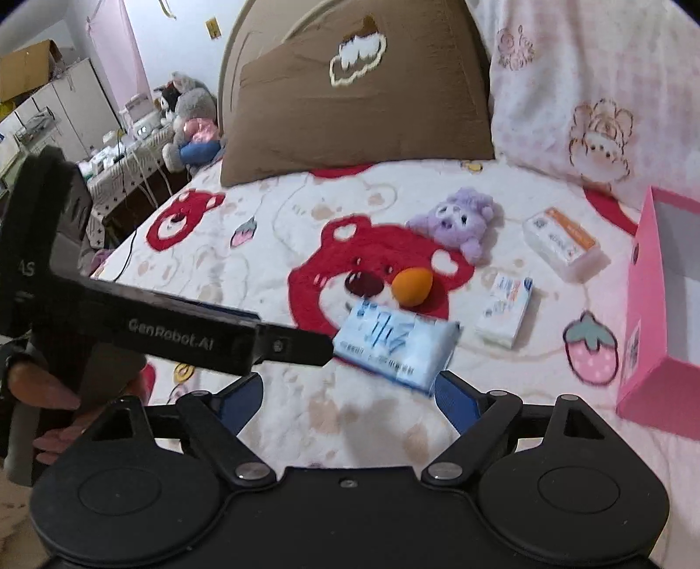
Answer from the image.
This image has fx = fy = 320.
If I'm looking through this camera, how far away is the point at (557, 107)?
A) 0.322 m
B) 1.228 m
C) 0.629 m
A
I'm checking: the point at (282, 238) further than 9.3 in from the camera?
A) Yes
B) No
A
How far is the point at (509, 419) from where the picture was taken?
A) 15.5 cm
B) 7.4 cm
B
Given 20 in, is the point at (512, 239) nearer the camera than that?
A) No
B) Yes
B
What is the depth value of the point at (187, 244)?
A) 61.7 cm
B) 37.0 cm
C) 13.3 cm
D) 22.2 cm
A
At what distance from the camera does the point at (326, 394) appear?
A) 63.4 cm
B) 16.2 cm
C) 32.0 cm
C
